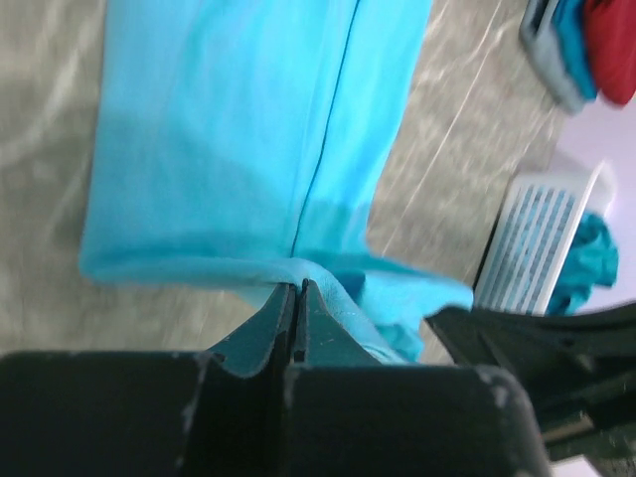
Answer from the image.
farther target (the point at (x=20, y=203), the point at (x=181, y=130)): The point at (x=181, y=130).
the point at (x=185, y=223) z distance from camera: 8 inches.
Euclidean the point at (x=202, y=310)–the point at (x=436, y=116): 11 inches.
